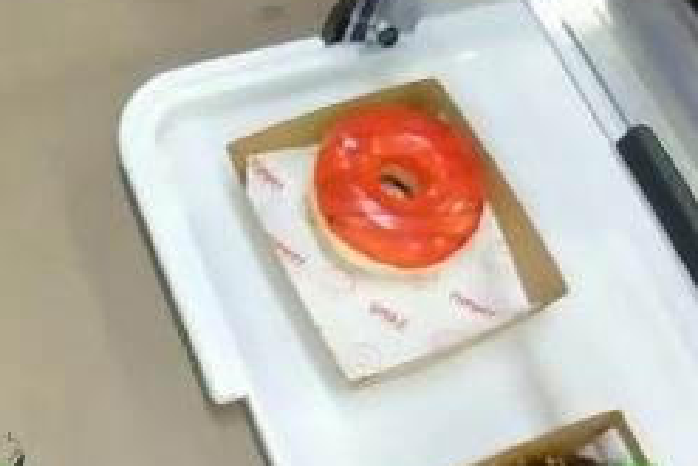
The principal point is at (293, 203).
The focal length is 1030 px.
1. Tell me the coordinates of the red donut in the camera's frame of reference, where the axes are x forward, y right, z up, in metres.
0.536, 0.057, 0.012
